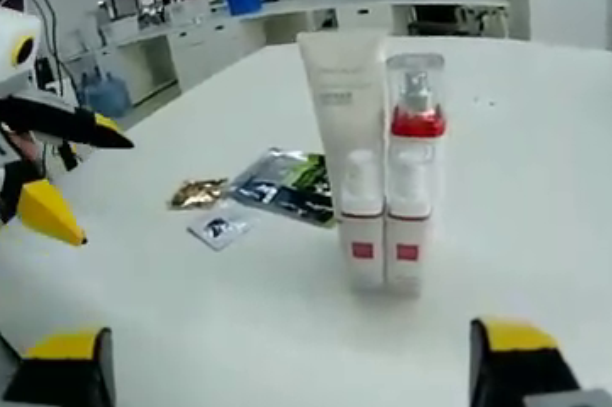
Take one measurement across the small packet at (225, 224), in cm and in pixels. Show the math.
Physical size: about 5.5 cm
Opposite edges: (203, 238), (246, 212)
Size in pixels = sqrt((246 - 203)^2 + (238 - 212)^2) = 50 px
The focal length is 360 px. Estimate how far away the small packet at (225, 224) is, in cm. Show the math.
Depth = focal length * physical size / size in pixels = 360 * 5.5 / 50 = 39.6 cm
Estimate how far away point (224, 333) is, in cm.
25.2
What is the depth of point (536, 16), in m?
1.921
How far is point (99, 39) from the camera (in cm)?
345.5
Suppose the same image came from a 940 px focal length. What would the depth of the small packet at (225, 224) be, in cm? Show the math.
Depth = focal length * physical size / size in pixels = 940 * 5.5 / 50 = 103.4 cm
